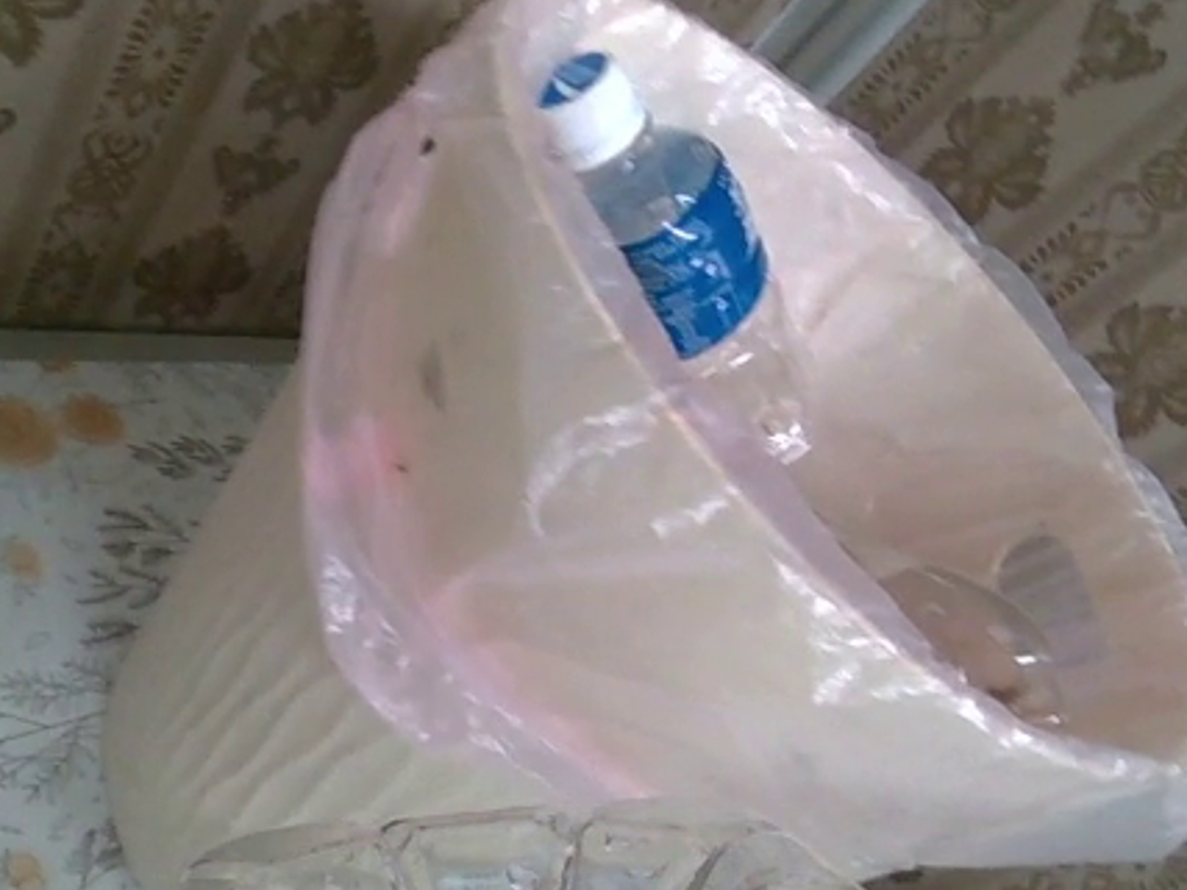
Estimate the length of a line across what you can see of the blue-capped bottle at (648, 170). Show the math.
Actual span ≈ 9.7 cm
Endpoints: (580, 57), (744, 327)
Span in pixels = √((744 - 580)² + (327 - 57)²) = 316 px
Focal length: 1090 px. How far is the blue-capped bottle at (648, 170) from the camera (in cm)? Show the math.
Depth = focal length · actual span / span in pixels = 1090 · 9.7 / 316 = 33.5 cm
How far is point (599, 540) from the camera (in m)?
0.198
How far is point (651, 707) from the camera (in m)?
0.214
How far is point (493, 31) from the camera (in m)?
0.240
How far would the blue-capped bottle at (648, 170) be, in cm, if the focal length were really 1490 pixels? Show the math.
Depth = focal length · actual span / span in pixels = 1490 · 9.7 / 316 = 45.7 cm
